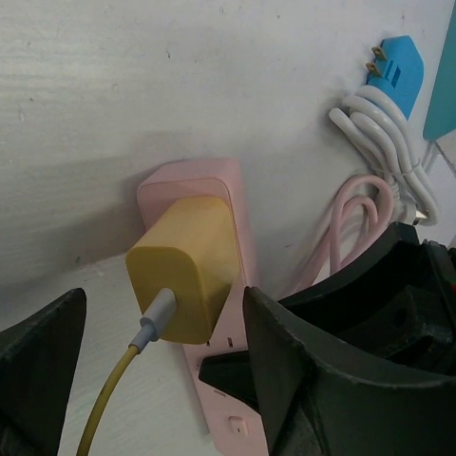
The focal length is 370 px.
> If the adapter at column 395, row 70 is dragged toward the pink power strip at column 235, row 427, which side of the adapter at column 395, row 70 trails, left or right?
(A) right
(B) left
A
> If objects in the photo were listed from top to bottom, which of the pink power strip at column 235, row 427 or the adapter at column 395, row 70 would come later?
(A) the pink power strip
(B) the adapter
A
> Which side of the gripper, right or left, faces toward the adapter at column 395, row 70 in the camera image?
(A) left
(B) right
B
